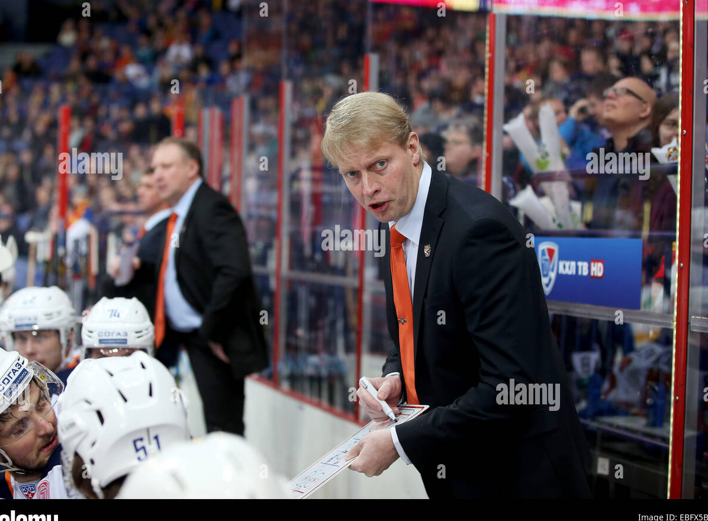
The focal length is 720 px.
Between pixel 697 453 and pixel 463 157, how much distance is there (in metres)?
2.07

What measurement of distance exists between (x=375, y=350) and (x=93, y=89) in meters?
9.99

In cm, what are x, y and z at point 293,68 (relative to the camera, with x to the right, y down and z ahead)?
(-48, -152, 569)

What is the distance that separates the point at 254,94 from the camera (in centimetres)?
714

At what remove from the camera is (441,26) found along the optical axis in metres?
6.70

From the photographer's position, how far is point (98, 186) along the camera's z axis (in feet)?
28.4

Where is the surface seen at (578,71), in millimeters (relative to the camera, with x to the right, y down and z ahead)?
(954, -803, 3053)

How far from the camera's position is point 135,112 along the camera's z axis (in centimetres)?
1216

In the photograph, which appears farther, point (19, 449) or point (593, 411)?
point (593, 411)

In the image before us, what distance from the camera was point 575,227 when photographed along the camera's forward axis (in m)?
2.98

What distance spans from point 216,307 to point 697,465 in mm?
2457

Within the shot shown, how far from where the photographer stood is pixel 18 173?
9.56 m

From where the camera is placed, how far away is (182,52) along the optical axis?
45.5 feet

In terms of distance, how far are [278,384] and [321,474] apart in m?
3.89

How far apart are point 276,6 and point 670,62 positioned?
4149 millimetres

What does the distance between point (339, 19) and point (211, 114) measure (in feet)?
9.35

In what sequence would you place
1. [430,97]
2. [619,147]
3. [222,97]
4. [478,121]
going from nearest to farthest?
[619,147]
[478,121]
[430,97]
[222,97]

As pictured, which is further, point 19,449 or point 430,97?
point 430,97

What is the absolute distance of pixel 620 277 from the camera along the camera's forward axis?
2711 mm

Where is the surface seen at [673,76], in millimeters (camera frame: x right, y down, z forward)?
(1220, -701, 2742)

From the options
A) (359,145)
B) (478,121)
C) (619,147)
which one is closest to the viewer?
(359,145)

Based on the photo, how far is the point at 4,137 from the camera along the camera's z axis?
11057 mm

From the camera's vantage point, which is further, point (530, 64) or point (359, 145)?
point (530, 64)
